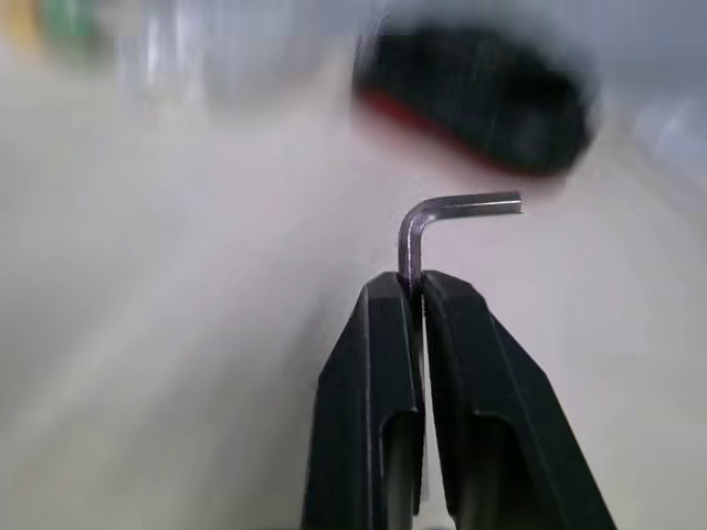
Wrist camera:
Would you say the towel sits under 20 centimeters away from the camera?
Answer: no towel in this image
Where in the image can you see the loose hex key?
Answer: (451,207)
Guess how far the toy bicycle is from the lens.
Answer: no toy bicycle in view
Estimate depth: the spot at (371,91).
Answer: 36.7 centimeters
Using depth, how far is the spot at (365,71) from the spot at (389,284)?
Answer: 33.4 centimeters
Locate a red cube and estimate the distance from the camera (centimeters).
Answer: no red cube in view
